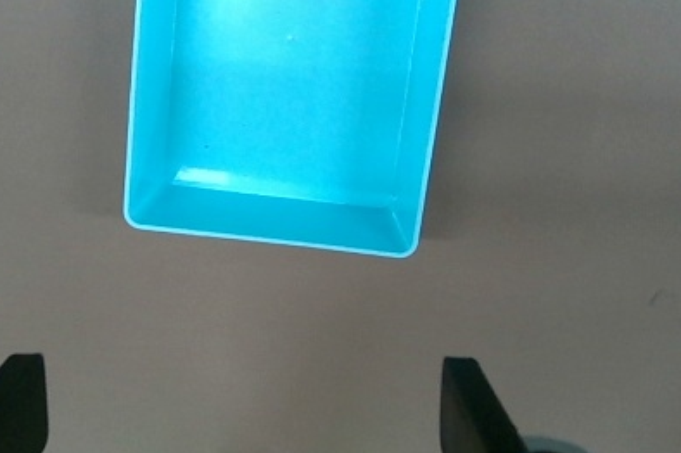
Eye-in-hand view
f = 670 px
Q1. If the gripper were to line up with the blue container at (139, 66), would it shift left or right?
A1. left

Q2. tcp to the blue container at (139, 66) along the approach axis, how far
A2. approximately 37.5 cm

